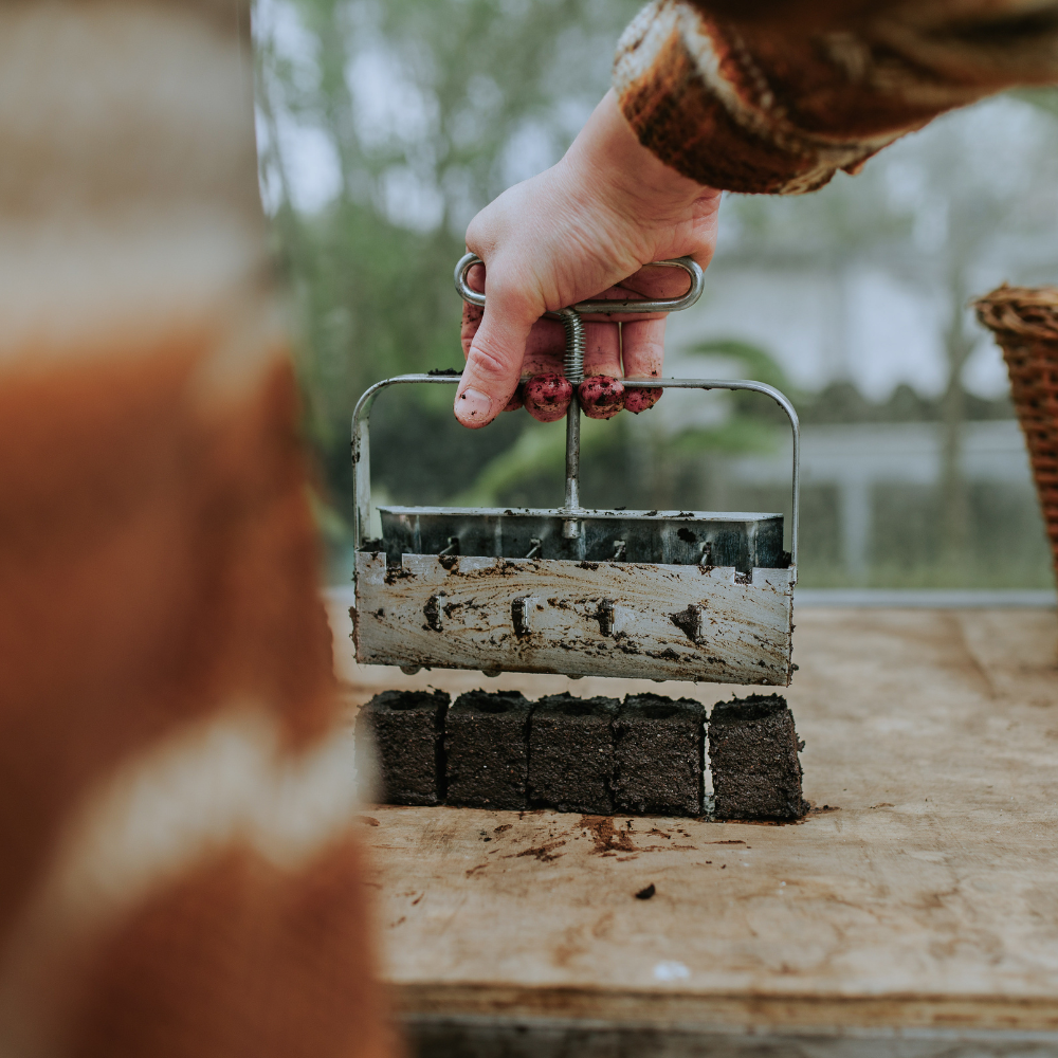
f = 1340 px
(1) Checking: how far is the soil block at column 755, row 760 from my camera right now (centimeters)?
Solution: 59.1
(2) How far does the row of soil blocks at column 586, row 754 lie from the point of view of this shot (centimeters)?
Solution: 60.0
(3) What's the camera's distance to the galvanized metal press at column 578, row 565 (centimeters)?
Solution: 59.5
